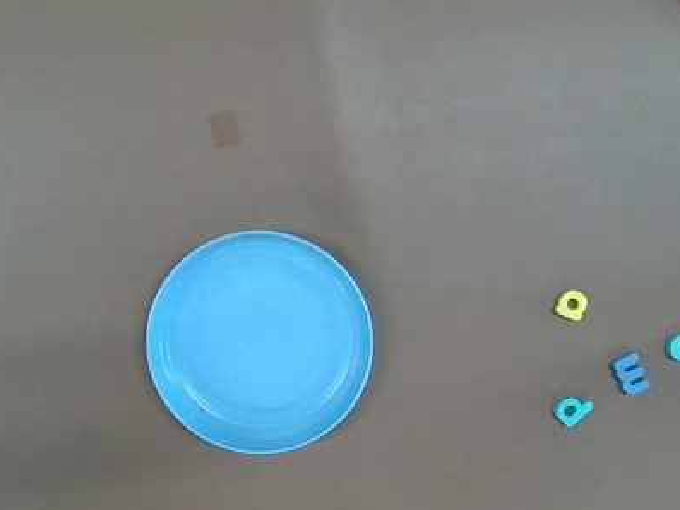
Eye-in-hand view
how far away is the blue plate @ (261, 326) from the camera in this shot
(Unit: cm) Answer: 59.6 centimeters
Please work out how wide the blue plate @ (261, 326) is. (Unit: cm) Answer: 19.8 centimeters
